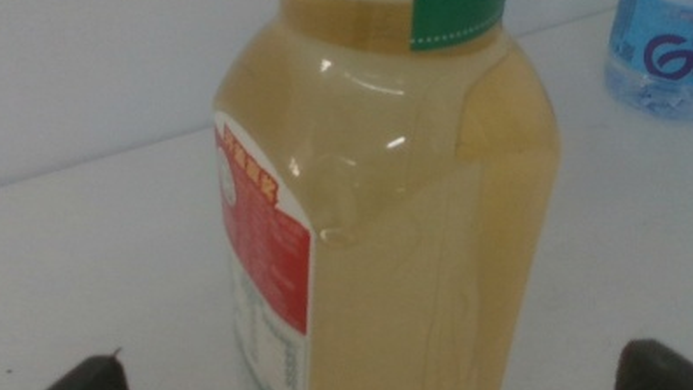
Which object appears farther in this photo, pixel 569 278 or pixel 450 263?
pixel 569 278

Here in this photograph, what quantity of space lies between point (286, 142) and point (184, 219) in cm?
16.9

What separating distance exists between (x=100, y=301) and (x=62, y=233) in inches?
1.82

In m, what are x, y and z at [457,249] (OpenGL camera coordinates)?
(0.026, -0.013, -0.188)

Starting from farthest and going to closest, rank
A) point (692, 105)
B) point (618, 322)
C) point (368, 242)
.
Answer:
point (692, 105), point (618, 322), point (368, 242)

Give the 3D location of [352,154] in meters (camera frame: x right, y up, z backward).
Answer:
(0.001, 0.009, -0.180)

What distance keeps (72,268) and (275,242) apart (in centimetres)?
17.1

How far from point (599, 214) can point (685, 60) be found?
8.4cm

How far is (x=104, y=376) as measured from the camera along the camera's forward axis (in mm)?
109

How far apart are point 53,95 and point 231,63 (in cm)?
8.4

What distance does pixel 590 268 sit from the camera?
0.332 m

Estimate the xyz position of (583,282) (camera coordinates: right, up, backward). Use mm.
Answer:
(97, -36, -326)

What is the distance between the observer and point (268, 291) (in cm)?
17.4

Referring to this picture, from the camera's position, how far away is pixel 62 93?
1.133ft

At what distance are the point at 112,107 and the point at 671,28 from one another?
0.257 m

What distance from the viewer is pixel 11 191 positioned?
34.9cm

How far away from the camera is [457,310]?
18.9 centimetres

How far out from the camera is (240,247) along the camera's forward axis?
17.7 centimetres

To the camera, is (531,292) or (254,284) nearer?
(254,284)

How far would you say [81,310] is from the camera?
29.2 cm

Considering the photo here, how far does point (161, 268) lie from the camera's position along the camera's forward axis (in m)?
0.314

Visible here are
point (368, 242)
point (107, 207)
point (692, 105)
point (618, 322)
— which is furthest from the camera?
point (692, 105)
